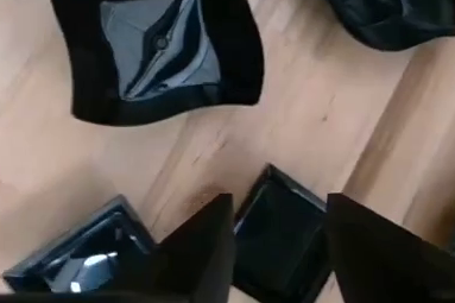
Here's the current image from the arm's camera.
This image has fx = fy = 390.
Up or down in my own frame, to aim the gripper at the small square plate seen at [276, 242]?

The gripper should go down.

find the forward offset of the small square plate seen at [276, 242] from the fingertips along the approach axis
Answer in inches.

3.2 inches from the fingertips.

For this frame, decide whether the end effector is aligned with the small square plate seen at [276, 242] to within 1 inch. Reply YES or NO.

NO

